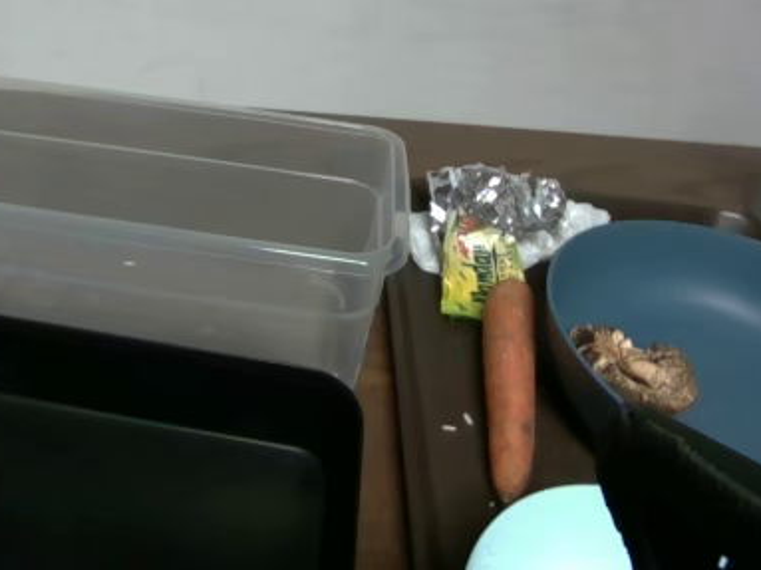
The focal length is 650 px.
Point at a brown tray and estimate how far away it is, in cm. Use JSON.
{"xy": [452, 501], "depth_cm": 26.9}
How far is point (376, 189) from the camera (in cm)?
34.7
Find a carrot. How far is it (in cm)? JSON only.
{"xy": [509, 308], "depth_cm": 34.0}
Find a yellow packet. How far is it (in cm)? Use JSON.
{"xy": [481, 251], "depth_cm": 39.8}
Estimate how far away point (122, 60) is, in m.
0.593
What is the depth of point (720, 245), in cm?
37.7
